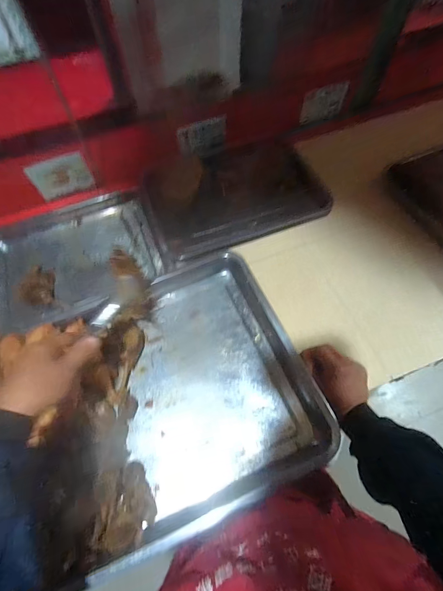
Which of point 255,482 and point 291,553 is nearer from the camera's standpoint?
point 291,553

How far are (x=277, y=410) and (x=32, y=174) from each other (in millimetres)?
703

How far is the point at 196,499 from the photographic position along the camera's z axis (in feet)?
1.52

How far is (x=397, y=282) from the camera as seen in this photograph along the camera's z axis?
609mm

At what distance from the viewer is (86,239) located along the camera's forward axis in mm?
703

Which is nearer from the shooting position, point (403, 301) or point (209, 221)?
point (403, 301)

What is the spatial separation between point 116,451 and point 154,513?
0.10 meters

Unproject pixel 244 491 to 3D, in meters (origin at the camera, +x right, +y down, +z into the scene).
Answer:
(0.033, 0.283, 0.464)

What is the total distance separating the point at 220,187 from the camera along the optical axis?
27.97 inches

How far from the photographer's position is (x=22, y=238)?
68.2 centimetres

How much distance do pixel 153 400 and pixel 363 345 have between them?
0.39 meters

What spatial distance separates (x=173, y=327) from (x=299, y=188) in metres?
0.41

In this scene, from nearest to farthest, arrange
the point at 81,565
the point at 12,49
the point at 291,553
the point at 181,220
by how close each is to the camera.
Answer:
the point at 291,553
the point at 81,565
the point at 12,49
the point at 181,220

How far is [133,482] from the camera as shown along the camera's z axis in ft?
1.53

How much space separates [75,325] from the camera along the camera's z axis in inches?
22.12

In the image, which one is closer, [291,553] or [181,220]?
[291,553]

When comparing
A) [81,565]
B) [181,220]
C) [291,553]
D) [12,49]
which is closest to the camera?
[291,553]

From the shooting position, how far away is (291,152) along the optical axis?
0.74 meters

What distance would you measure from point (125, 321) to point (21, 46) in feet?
1.59

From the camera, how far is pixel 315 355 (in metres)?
0.52

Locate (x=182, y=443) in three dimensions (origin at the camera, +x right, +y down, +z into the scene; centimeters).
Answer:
(-6.4, 23.5, 50.5)

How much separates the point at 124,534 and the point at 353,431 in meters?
0.35

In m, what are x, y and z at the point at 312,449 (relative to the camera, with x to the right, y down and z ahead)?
(0.135, 0.229, 0.476)
